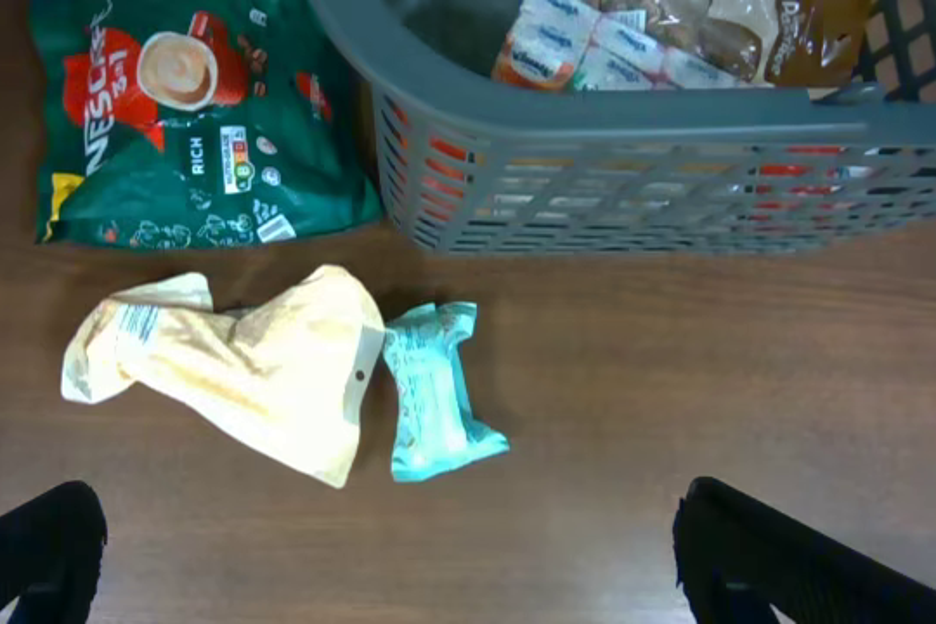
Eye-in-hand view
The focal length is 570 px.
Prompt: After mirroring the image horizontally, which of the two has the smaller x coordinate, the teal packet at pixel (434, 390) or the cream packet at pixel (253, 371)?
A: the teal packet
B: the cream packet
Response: A

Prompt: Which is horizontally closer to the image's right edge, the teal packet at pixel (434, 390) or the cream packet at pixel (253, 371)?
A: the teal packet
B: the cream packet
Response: A

